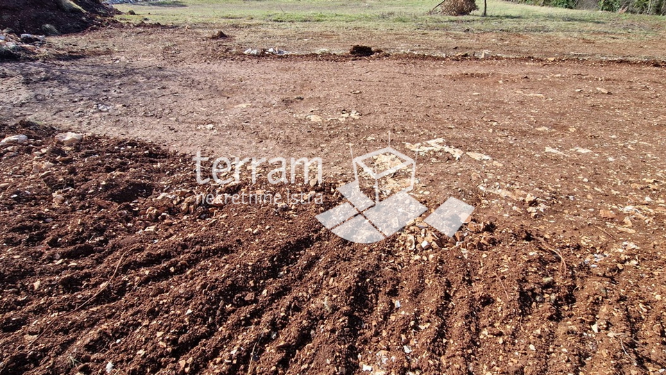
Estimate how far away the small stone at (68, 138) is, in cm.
388.1
